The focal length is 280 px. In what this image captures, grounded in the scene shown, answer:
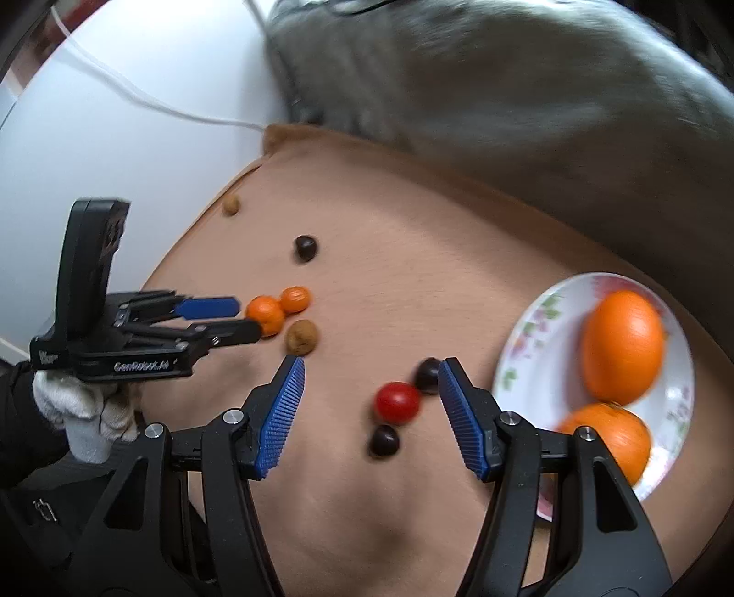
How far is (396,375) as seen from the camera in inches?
8.03

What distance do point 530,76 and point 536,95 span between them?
0.55 inches

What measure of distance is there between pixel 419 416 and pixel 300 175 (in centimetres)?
31.4

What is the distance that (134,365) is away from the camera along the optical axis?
0.356 ft

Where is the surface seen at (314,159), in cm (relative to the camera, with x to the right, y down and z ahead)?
(-7.4, -17.7, 34.8)

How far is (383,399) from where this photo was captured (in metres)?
0.174

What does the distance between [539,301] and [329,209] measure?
0.228m

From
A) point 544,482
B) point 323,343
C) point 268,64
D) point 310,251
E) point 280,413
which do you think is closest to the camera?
point 280,413

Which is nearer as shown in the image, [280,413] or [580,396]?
[280,413]

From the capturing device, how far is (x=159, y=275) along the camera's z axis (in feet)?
1.133

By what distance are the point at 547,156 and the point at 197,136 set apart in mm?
402

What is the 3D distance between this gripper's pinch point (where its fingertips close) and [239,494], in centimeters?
8.9

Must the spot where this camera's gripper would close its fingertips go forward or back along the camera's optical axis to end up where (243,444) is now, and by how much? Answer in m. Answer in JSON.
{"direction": "back", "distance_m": 0.062}

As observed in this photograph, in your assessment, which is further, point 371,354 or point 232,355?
point 232,355

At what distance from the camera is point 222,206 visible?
0.369 metres

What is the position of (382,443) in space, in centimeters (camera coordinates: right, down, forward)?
(0.9, 10.2, 16.9)

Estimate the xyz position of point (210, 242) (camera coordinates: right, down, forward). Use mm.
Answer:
(-217, -65, 340)

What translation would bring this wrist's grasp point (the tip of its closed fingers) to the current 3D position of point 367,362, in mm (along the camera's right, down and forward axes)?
(-2, 20, 86)

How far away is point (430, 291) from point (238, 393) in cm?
19.6

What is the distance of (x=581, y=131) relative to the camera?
11.6 centimetres

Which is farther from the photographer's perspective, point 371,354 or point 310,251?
point 310,251

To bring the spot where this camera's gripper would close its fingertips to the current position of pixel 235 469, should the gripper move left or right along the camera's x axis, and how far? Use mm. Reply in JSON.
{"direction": "left", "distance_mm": 35}

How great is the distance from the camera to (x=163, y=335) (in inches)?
5.42

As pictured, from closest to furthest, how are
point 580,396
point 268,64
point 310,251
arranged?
point 580,396
point 310,251
point 268,64

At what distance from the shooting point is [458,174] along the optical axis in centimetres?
24.3

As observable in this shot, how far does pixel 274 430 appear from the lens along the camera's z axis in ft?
0.251

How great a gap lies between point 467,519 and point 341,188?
1.105ft
